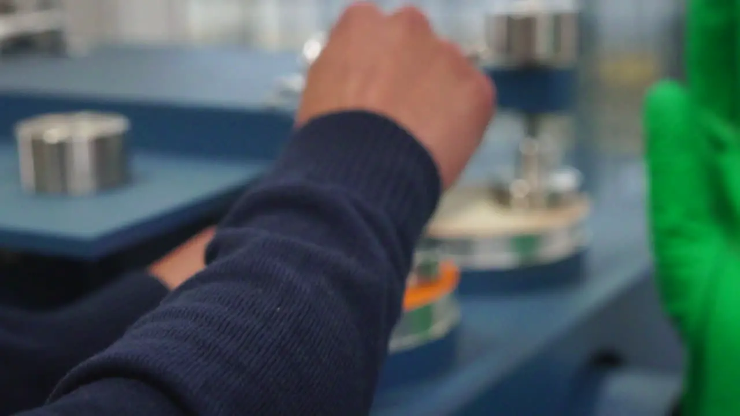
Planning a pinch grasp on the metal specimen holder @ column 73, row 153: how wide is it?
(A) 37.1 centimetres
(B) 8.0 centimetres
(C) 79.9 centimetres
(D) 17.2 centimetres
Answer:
B
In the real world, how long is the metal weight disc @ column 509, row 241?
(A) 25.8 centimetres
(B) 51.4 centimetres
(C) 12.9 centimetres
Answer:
C
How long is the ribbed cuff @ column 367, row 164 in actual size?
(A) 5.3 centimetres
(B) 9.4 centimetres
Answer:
B
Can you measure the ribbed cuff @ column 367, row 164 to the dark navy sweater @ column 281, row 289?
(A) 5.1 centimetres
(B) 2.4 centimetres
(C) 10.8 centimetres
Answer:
C
